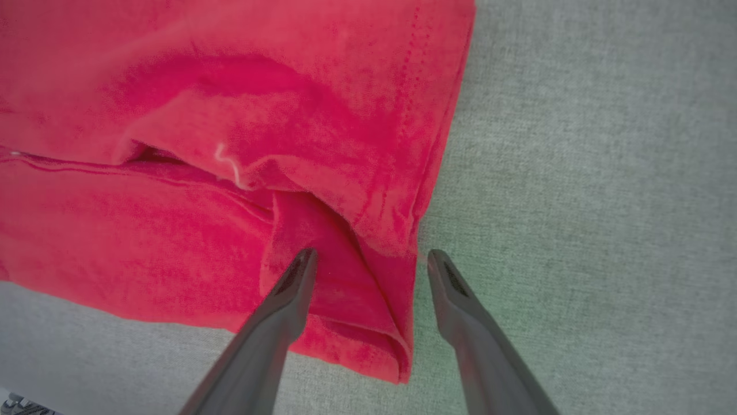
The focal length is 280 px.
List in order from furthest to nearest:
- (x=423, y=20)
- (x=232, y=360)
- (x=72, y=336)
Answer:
1. (x=72, y=336)
2. (x=423, y=20)
3. (x=232, y=360)

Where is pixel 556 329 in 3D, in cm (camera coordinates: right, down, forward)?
(7.5, 4.9, 11.0)

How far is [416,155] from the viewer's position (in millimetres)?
100

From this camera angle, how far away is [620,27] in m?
0.103

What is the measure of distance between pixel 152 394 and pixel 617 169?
0.236 meters

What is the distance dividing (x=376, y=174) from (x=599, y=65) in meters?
0.095

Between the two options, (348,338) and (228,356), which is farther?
(348,338)

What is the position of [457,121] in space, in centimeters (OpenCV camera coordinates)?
(3.5, -3.3, 10.9)

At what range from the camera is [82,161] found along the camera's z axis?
0.387 feet

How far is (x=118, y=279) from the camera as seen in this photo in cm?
12.6

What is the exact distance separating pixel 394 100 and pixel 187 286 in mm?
117

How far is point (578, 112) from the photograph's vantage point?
0.104m

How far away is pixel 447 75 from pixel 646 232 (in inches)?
3.83

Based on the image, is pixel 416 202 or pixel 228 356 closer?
pixel 228 356

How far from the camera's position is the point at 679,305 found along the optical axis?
0.345 ft

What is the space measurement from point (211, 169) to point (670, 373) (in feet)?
0.646

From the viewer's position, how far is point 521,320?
11.2 cm

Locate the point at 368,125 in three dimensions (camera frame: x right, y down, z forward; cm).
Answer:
(0.0, -2.9, 10.1)

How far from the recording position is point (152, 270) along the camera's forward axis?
0.407 feet

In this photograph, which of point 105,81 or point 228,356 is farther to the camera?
point 105,81

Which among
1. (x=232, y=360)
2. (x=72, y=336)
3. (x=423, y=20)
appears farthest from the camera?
(x=72, y=336)

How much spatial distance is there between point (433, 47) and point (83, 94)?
0.469 ft

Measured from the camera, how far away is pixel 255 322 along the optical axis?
71 millimetres
